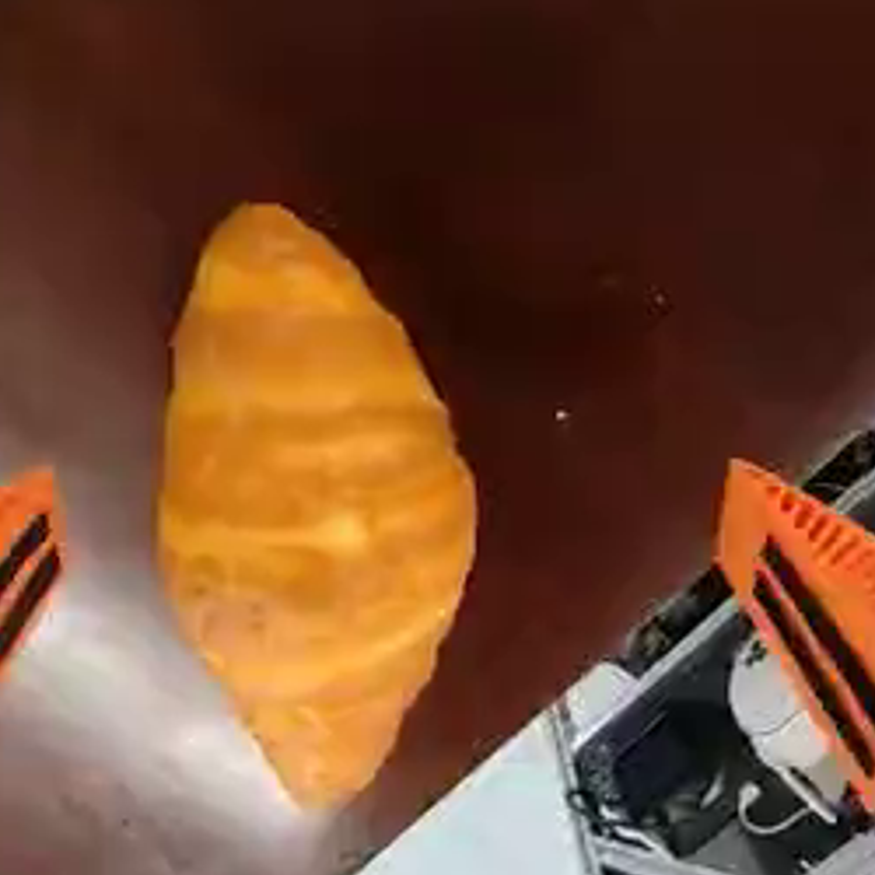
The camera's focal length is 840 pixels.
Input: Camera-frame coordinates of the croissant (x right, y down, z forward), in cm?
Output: (-1.5, 3.4, 16.3)
